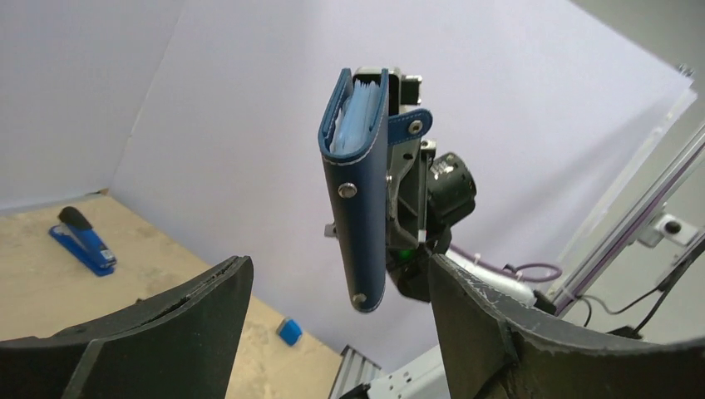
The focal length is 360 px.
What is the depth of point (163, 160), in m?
0.88
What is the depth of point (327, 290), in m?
0.87
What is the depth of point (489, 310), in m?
0.09
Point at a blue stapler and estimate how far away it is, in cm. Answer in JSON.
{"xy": [74, 234], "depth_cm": 66.6}
